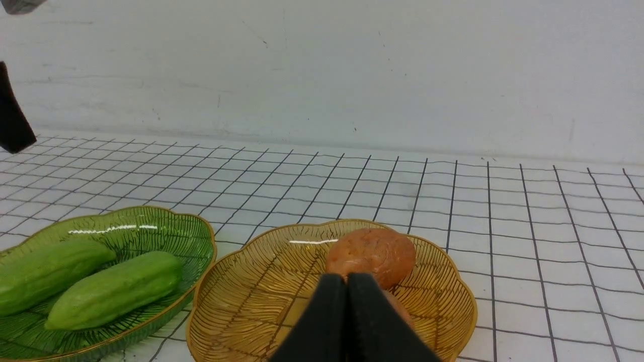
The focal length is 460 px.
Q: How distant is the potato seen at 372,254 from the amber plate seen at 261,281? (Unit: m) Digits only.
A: 0.128
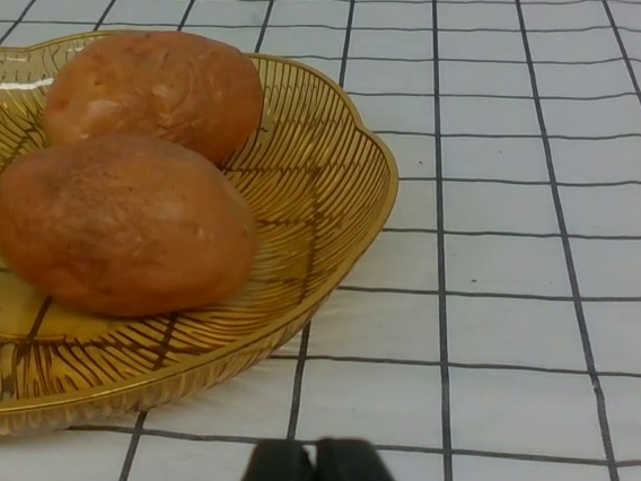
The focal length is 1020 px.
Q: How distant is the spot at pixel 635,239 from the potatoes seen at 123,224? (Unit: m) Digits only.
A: 0.202
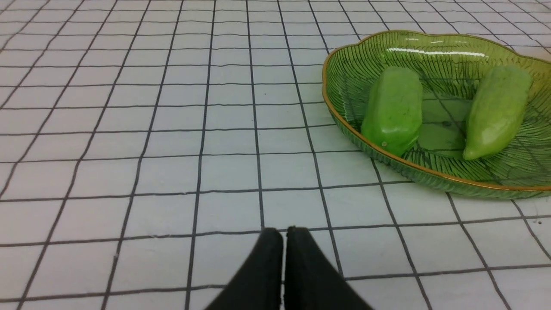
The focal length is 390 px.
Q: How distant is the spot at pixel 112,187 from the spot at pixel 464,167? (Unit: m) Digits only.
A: 0.287
